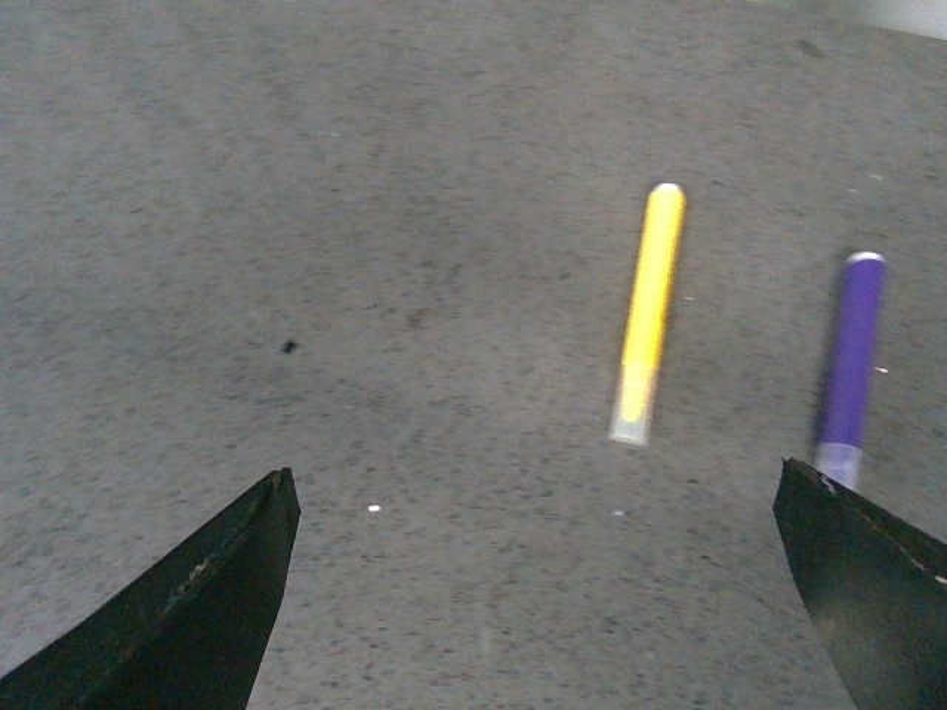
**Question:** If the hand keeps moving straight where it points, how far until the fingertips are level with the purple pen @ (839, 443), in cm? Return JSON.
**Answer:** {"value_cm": 12}

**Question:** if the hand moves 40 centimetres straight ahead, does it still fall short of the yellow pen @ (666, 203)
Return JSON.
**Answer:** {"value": false}

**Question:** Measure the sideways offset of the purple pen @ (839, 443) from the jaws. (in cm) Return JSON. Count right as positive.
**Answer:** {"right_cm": 15}

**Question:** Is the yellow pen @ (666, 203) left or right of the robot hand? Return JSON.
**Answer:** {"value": "right"}

